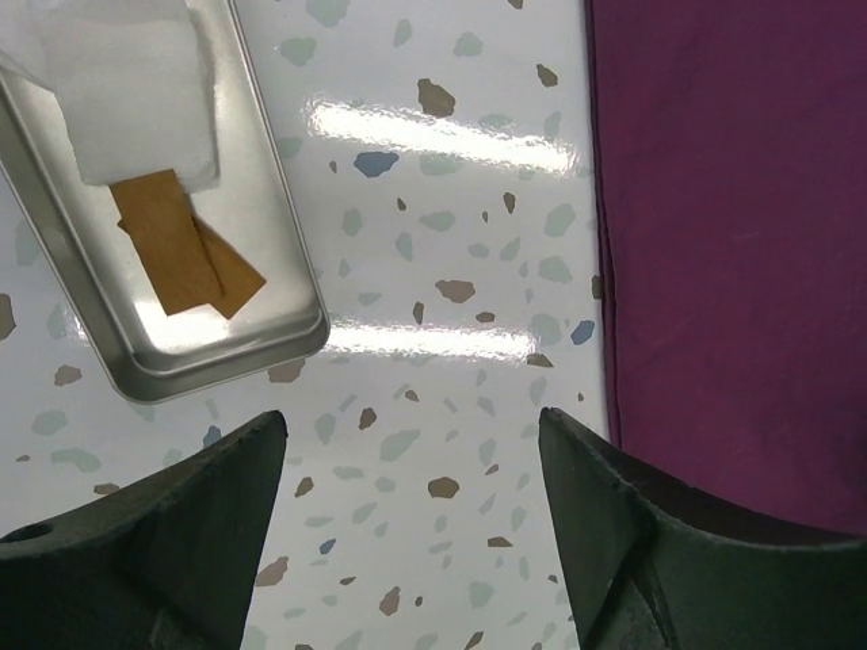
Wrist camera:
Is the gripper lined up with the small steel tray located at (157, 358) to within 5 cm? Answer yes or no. no
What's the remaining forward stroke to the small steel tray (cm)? 6.6 cm
